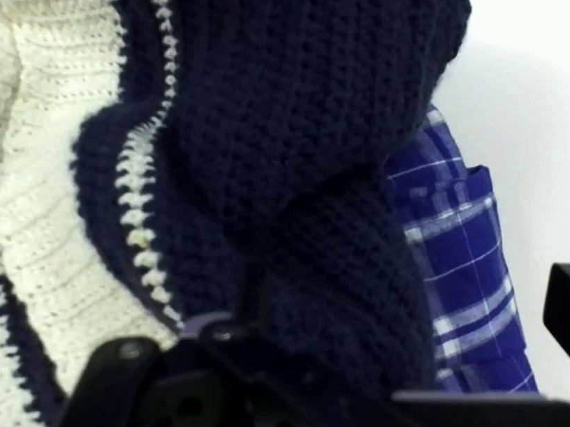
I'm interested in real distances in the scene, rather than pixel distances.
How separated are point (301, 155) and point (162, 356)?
0.327 ft

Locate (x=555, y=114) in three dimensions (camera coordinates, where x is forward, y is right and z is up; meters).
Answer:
(0.333, 0.180, 0.066)

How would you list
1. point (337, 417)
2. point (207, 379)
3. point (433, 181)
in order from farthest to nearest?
point (433, 181) > point (207, 379) > point (337, 417)

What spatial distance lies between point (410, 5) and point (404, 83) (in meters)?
0.031

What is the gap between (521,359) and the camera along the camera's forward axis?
0.281 m

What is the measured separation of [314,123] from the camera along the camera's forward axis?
19.0 cm

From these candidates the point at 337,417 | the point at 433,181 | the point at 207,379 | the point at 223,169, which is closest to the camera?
the point at 337,417

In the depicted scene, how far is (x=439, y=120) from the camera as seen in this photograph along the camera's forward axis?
0.279 meters

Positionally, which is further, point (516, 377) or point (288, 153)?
point (516, 377)

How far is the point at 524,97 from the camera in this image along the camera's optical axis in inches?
13.03

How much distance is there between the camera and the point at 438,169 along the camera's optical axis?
269 mm

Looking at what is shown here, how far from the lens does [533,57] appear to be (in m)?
0.332

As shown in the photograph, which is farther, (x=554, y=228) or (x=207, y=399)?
(x=554, y=228)

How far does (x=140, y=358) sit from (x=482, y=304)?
219mm

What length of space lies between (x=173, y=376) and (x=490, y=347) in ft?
0.715

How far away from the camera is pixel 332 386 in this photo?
0.290ft

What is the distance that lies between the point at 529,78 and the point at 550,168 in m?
0.061

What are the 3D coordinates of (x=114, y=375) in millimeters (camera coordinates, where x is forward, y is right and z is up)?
(99, -32, -31)

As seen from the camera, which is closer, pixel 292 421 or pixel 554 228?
pixel 292 421

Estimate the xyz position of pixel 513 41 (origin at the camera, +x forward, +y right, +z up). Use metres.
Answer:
(0.332, 0.150, 0.113)

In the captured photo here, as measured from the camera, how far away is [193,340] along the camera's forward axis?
0.117 m

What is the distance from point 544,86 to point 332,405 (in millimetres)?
320

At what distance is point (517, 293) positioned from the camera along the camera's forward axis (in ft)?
1.063
